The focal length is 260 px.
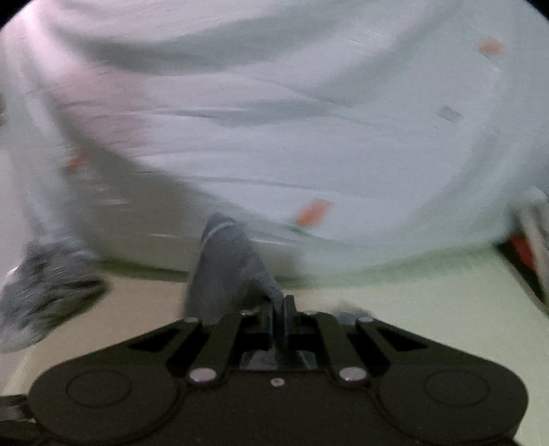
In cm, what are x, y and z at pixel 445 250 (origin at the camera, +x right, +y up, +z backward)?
(35.9, -3.3, -46.7)

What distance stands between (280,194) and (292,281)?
197mm

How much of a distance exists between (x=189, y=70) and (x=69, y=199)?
14.45 inches

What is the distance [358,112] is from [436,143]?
0.138 metres

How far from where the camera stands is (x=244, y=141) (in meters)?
0.332

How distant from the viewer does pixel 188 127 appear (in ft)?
1.067

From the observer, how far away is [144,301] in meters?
0.492

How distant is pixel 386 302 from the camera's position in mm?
415

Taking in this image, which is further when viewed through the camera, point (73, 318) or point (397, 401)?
point (73, 318)

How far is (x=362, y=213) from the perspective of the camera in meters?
0.381

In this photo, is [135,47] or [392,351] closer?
[392,351]

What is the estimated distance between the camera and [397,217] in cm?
38.7

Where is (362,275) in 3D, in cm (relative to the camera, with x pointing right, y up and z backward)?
(16.5, -8.0, -48.5)

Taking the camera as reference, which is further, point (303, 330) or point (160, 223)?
point (160, 223)

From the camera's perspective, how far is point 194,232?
1.271 feet

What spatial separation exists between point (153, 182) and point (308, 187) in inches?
9.19

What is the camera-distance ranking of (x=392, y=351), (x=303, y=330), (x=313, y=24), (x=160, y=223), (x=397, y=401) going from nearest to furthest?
(x=397, y=401)
(x=392, y=351)
(x=303, y=330)
(x=313, y=24)
(x=160, y=223)

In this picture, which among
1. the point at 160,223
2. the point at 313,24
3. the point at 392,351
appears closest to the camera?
the point at 392,351

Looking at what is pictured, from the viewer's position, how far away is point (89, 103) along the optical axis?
0.306 metres

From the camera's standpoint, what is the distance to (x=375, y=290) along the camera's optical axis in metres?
0.445

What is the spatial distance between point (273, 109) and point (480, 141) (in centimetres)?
35.5

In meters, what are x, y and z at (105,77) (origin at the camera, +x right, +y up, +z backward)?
(-0.295, 0.266, -0.293)

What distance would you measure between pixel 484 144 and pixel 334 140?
0.936ft
